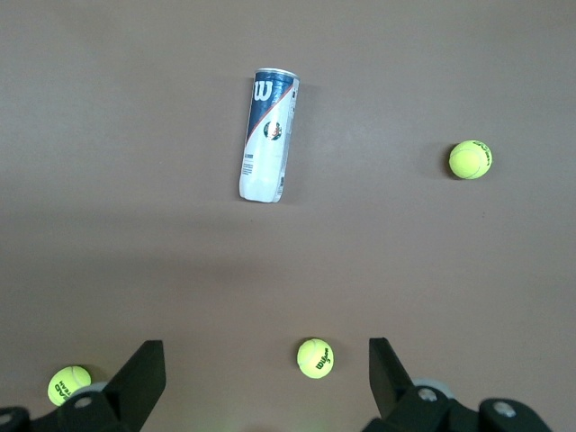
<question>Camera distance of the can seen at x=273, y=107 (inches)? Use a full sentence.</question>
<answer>Seen from the camera, the can seen at x=273, y=107 lies at a depth of 21.6 in.</answer>
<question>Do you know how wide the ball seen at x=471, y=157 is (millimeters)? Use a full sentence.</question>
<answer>The true width of the ball seen at x=471, y=157 is 67 mm.</answer>
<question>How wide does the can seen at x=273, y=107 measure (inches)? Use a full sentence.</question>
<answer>The breadth of the can seen at x=273, y=107 is about 2.8 in.</answer>
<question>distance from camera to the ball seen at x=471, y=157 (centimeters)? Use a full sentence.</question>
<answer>In camera coordinates, the ball seen at x=471, y=157 has a depth of 57.6 cm.</answer>
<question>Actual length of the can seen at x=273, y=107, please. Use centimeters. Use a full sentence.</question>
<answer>The longest side of the can seen at x=273, y=107 is approximately 20.7 cm.</answer>
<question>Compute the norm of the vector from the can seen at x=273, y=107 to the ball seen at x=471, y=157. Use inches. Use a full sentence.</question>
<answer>Measured in 3D, the distance from the can seen at x=273, y=107 to the ball seen at x=471, y=157 is 13.3 in.</answer>
